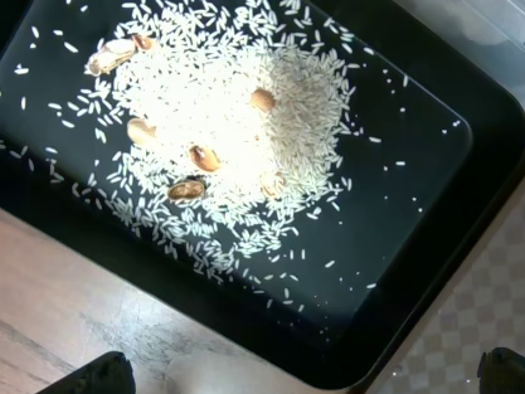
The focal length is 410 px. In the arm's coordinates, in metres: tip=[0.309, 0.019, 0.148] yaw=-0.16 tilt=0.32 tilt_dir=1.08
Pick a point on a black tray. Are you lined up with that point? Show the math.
Black tray: at (394, 243)
Spot straight below the gripper: (274, 244)
Offset right in the picture ≈ 0.075 m
Offset up in the picture ≈ 0.000 m
Picture right, in the arm's axes = (cos(yaw), sin(yaw)) = (cos(-0.16), sin(-0.16)) = (0.987, -0.159)
Picture up, in the arm's axes = (-sin(yaw), cos(yaw)) = (0.159, 0.987)
Move = offset right × picture right + offset up × picture up = 0.075 × (0.987, -0.159) + 0.000 × (0.159, 0.987) = (0.074, -0.012) m
Goal = tip + move = (0.309, 0.019) + (0.074, -0.012) = (0.383, 0.007) m
Distance to move = √(0.074² + (-0.012)²) = 0.075 m
Lined up (within 0.02 m)? 0.075 ≥ 0.02, so no
